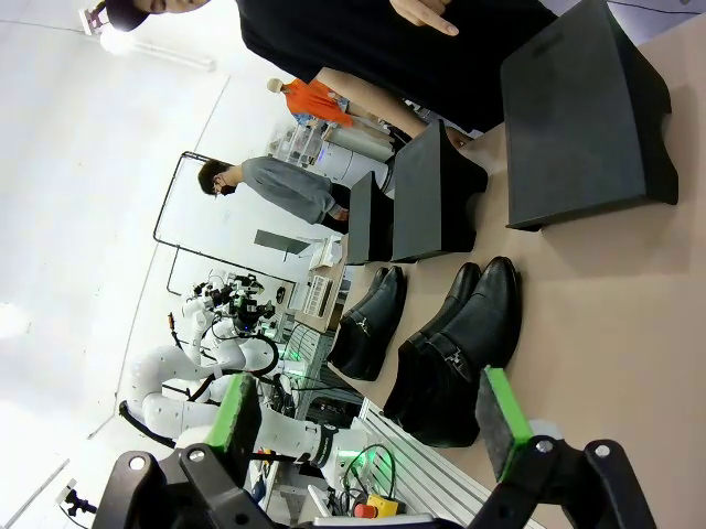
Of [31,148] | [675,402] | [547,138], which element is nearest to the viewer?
[675,402]

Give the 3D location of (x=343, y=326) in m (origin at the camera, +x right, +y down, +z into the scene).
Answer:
(-0.024, 0.125, 0.905)

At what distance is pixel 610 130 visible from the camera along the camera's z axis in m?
0.324

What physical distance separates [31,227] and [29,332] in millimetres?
1260

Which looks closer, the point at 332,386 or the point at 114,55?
the point at 332,386

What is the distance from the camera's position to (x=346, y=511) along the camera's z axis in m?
0.992

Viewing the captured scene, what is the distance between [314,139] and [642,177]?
474.1 cm

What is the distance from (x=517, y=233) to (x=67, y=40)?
6.139m

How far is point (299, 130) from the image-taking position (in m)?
4.692

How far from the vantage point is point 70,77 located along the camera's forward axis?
3866 mm

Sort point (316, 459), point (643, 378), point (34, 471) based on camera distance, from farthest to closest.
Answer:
point (34, 471) → point (316, 459) → point (643, 378)

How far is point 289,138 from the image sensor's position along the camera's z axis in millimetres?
4780

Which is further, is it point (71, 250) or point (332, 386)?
point (71, 250)

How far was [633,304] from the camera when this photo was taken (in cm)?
33.2

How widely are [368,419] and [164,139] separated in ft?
14.909

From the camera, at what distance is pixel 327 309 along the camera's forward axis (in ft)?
7.160

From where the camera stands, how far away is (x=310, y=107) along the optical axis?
4.098 meters

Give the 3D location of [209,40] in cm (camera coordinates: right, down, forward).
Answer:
(-172.8, -276.1, 398.6)

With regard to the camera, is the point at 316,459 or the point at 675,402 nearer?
the point at 675,402

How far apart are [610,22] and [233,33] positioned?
182.75 inches

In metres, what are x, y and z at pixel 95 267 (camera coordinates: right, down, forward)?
(-3.018, -0.054, 3.989)

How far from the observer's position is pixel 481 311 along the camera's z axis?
0.510 meters

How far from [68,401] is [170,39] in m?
4.540
